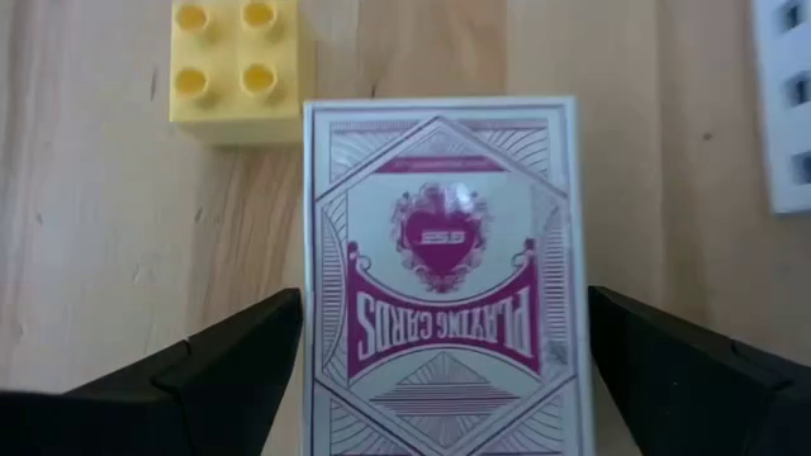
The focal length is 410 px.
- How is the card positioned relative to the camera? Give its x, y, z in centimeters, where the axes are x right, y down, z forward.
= [0.9, 2.9, 9.0]
